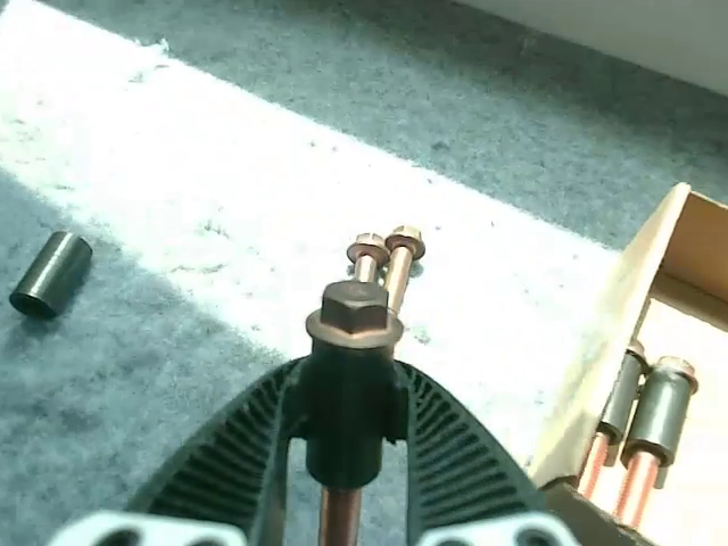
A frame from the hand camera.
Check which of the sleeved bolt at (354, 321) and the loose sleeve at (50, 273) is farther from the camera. The loose sleeve is further away.
